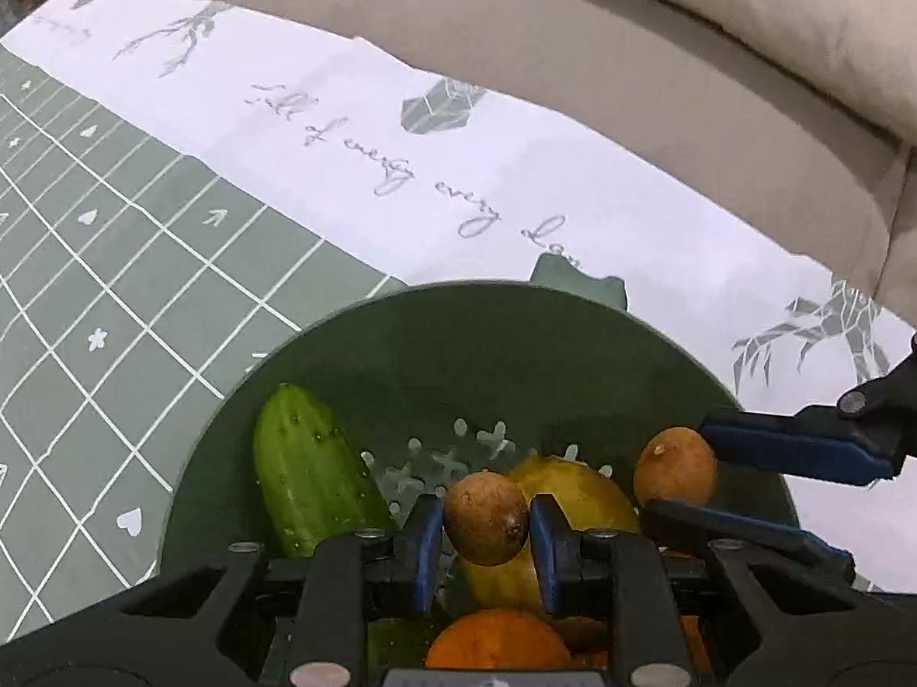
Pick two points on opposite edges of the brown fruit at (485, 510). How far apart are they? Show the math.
Real size ≈ 2.6 cm
Edge pixels: (482, 471), (490, 566)
Apparent size = sqrt((490 - 482)^2 + (566 - 471)^2) = 95 px
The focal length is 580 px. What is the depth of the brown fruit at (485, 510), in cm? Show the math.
Distance = focal length * real size / apparent size = 580 * 2.6 / 95 = 15.9 cm
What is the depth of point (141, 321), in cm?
26.9
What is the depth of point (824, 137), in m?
0.348
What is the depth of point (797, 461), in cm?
12.9
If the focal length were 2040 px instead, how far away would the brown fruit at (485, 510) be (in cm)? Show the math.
Distance = focal length * real size / apparent size = 2040 * 2.6 / 95 = 55.8 cm
